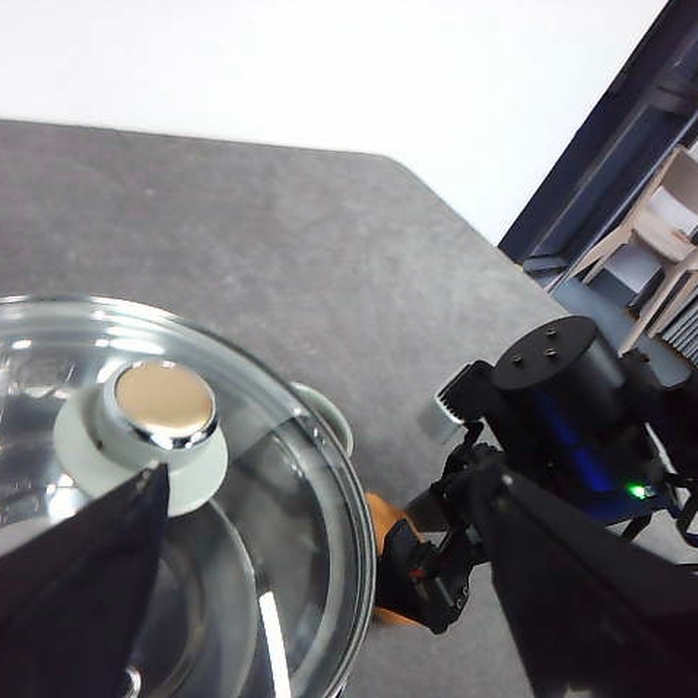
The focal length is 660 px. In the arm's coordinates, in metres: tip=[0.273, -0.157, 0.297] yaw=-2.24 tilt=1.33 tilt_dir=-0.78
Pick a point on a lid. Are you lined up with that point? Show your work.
Lid: pixel (21, 481)
Spot straight below the gripper: below the picture
Gap right in the picture ≈ -0.080 m
Gap up in the picture ≈ 0.147 m
Picture right, in the arm's axes = (cos(yaw), sin(yaw)) = (cos(-2.24), sin(-2.24)) = (-0.620, -0.784)
Picture up, in the arm's axes = (-sin(yaw), cos(yaw)) = (0.784, -0.620)
Move = gap right × picture right + gap up × picture up = -0.080 × (-0.620, -0.784) + 0.147 × (0.784, -0.620) = (0.165, -0.028) m
Target = tip + move = (0.273, -0.157) + (0.165, -0.028) = (0.438, -0.185) m
Length of the move = √(0.165² + (-0.028)²) = 0.167 m
Lined up (within 0.02 m)? 0.167 ≥ 0.02, so no
